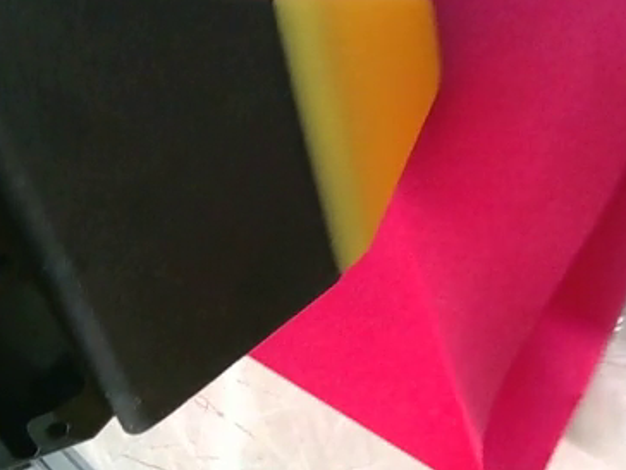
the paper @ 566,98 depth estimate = 0.100 m
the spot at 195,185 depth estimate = 0.074 m
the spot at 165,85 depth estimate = 0.068 m
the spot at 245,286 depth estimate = 0.082 m
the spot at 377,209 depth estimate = 0.089 m
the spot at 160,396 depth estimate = 0.085 m
